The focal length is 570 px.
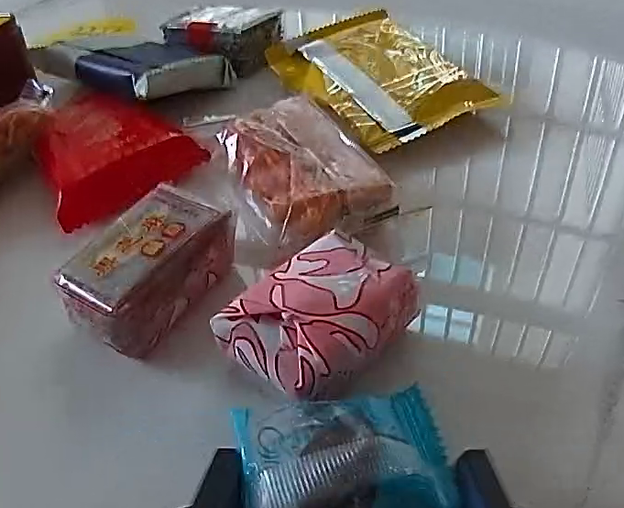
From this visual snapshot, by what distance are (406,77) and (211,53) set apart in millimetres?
95

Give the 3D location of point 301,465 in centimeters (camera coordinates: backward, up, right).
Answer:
(-10.3, -4.0, -0.2)

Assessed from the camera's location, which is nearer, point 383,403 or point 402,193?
point 383,403

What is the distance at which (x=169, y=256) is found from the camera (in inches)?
5.90

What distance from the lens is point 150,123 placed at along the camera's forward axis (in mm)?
225

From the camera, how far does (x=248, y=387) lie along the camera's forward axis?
0.474ft

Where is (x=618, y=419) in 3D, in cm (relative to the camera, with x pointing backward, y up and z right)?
(-12.7, -4.2, 8.0)

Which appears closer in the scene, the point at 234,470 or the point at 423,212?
the point at 234,470

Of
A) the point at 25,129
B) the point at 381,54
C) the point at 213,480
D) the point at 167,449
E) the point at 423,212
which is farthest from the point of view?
the point at 381,54

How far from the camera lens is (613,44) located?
1.015ft

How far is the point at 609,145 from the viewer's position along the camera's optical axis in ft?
0.724

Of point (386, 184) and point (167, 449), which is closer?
point (167, 449)

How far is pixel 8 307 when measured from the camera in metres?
0.174

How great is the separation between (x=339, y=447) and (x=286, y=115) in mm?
134

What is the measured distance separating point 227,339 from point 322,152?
0.080m

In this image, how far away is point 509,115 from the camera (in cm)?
23.9

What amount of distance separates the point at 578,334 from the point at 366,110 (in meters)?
0.121

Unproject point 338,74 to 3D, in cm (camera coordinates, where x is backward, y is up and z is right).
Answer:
(-23.5, 7.7, 1.1)

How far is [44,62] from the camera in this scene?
0.935 ft

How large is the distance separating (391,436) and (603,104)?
221 millimetres

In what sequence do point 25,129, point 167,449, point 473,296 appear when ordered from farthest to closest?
point 25,129 → point 473,296 → point 167,449

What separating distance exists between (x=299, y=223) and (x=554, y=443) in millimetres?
97

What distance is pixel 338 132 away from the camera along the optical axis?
0.634 feet
